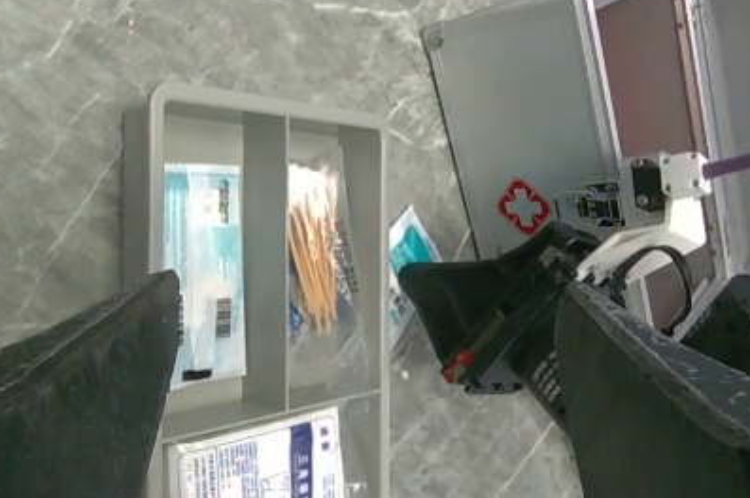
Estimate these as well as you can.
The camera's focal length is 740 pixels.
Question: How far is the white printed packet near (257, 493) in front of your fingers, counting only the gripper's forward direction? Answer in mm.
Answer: 34 mm

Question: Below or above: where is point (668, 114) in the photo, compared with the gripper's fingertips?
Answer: above

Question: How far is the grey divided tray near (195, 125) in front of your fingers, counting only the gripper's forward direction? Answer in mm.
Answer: 171 mm

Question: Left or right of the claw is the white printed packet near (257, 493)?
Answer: left

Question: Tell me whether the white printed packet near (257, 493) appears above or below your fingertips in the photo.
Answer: below

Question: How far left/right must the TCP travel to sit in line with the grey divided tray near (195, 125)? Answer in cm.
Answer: 9.2 cm to the left

